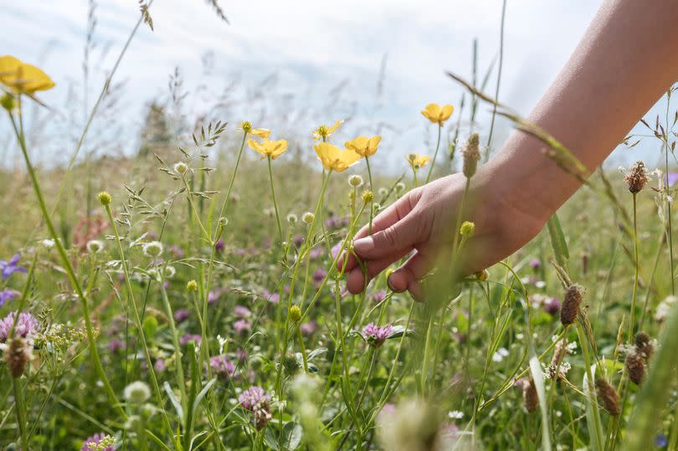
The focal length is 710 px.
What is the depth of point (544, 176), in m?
0.53
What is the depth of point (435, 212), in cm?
55.4
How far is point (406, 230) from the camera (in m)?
0.56
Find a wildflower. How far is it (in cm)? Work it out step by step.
Position in the image: (336, 156)
Edge pixels: (313, 148), (356, 162)
Size in pixels = √((356 - 313)² + (162 - 148)²) = 45 px
True size ≈ 3.1 cm
Distance from the camera = focal length · true size / size in pixels = 710 · 3.1 / 45 = 48.9 cm
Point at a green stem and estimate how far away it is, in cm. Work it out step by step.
Position in the image: (68, 271)
Edge pixels: (10, 113), (125, 419)
Size in pixels = √((125 - 10)² + (419 - 113)²) = 327 px
True size ≈ 18.1 cm
Distance from the camera = focal length · true size / size in pixels = 710 · 18.1 / 327 = 39.3 cm
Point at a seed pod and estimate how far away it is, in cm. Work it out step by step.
Position in the image: (471, 156)
Edge pixels: (468, 177), (474, 133)
Size in pixels = √((474 - 468)² + (177 - 133)²) = 44 px
True size ≈ 2.6 cm
Distance from the camera = focal length · true size / size in pixels = 710 · 2.6 / 44 = 42.0 cm
